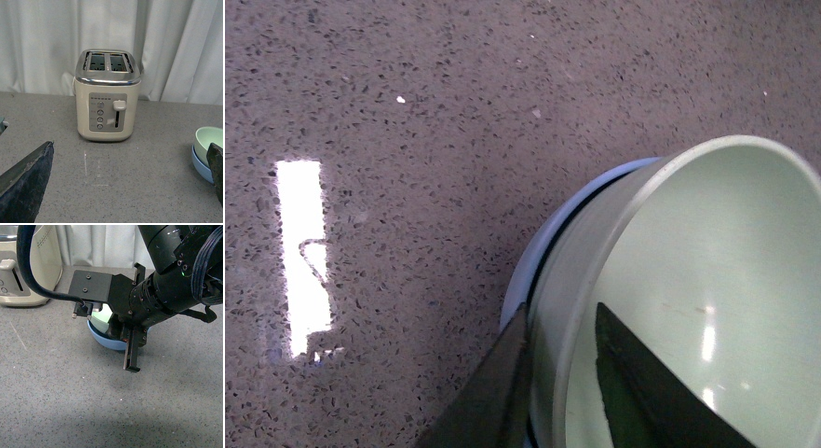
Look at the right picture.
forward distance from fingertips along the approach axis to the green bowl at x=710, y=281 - 2.3in.
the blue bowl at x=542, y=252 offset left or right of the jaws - Left: 0.1in.
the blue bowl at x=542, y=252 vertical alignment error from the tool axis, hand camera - Up: 0.3in.
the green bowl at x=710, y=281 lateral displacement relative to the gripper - Right: 3.0in.
